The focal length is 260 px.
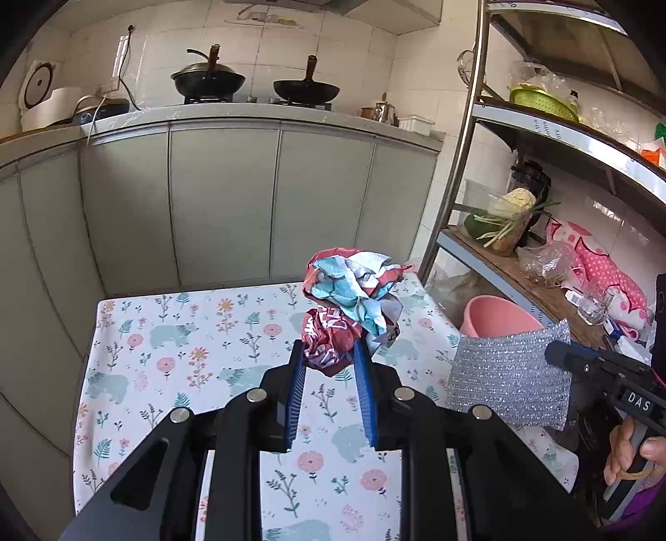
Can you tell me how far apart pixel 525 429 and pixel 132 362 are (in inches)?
18.49

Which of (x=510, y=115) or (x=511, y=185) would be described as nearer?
(x=510, y=115)

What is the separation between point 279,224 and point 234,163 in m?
0.306

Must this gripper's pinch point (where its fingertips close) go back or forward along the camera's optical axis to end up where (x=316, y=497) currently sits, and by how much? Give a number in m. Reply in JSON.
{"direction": "forward", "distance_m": 0.022}

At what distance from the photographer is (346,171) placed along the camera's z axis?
3.154 feet

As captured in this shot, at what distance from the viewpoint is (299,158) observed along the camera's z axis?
861mm

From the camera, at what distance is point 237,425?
0.204 feet

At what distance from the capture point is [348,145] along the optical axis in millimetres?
898

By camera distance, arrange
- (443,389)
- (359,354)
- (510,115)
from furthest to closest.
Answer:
(510,115), (443,389), (359,354)

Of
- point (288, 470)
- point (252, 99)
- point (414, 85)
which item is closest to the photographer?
point (288, 470)

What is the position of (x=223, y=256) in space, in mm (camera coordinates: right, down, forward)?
(-434, -106, 964)

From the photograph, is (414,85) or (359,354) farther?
(414,85)

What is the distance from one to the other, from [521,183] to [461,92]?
635 mm

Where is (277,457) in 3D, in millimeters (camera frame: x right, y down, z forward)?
(-46, 150, 179)

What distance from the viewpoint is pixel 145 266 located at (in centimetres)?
82.8

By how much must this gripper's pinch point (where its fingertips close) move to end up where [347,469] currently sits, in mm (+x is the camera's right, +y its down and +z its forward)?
(14, 125, 47)

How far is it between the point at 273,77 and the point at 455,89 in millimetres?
947

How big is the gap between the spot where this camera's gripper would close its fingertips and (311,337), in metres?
0.019

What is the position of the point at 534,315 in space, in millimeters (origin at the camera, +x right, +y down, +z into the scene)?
(455, 73, 439)

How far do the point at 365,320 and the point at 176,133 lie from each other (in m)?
0.894

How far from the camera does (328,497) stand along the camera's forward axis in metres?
0.154

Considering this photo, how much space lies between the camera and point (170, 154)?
0.657 m

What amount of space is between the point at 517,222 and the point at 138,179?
1.170 m

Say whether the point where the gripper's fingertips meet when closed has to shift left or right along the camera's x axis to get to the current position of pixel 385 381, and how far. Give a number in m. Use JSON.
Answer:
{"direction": "right", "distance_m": 0.020}

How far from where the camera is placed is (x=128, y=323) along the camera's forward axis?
253mm

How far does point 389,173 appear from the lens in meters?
1.037

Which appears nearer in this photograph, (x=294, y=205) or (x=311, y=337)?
(x=311, y=337)
